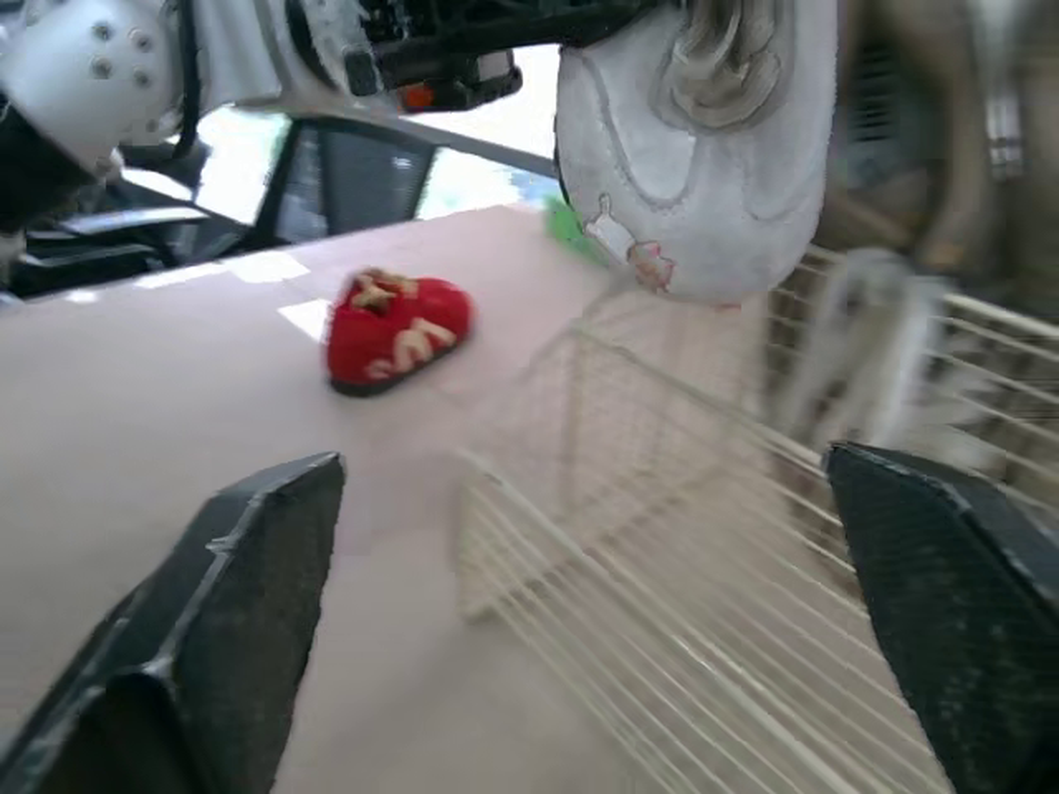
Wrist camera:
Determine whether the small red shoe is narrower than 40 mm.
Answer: No.
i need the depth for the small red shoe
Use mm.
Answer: Around 445 mm.
